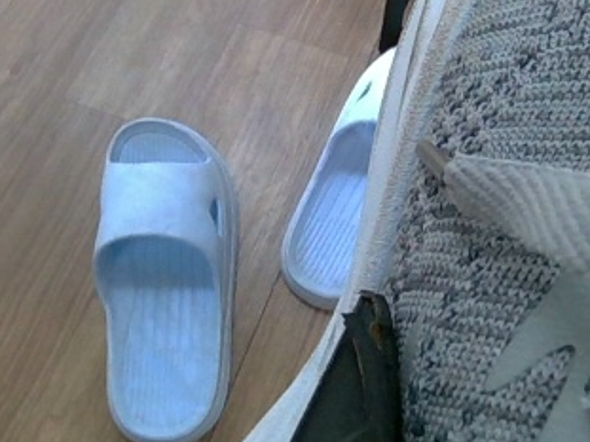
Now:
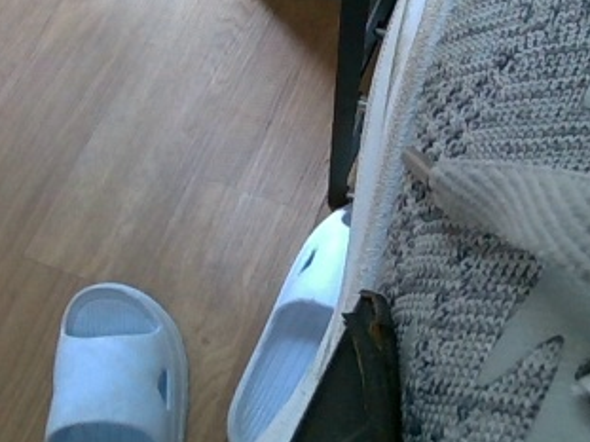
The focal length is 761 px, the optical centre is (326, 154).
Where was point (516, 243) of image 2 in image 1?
[532, 247]
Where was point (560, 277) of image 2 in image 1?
[574, 285]
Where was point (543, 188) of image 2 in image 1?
[563, 192]
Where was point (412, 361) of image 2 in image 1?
on the gripper
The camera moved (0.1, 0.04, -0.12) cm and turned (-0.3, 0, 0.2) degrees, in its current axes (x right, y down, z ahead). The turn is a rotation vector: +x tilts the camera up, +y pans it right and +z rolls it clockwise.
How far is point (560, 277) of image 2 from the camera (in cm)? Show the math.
Match in image 1: (574, 285)
Lens distortion: small
Without the rotation = (574, 285) rotated by (0.3, 0, -0.2) degrees = (574, 280)
Shift in x = 574 - 560 = 14 px
Pixels from centre = 574 - 326 = 248 px
Depth = (focal length * move right - pixels from centre * move ahead) / shift = (761 * 0.1 - 248 * (-0.12)) / 14 = (76.1 - (-29.76)) / 14 = 105.86 / 14 = 7.6 cm
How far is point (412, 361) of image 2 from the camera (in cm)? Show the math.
Match in image 1: it moves with the camera, so can't triangulate
Depth: about 8.2 cm
